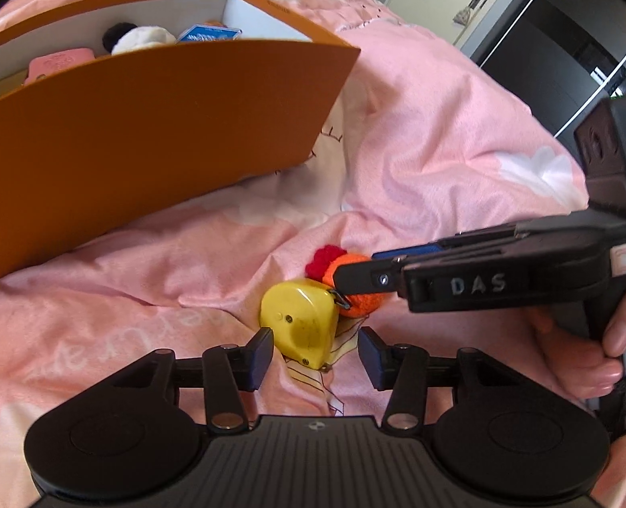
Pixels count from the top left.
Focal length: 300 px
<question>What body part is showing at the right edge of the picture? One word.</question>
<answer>hand</answer>
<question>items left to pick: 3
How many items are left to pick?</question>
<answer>There are 3 items left to pick.</answer>
<question>Judge whether the yellow tape measure at pixel <301, 325> lies more than 110 mm away from the camera.</question>
<answer>yep</answer>
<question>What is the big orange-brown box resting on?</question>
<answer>pink patterned bedding</answer>
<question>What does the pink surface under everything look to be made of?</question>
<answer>soft fabric</answer>
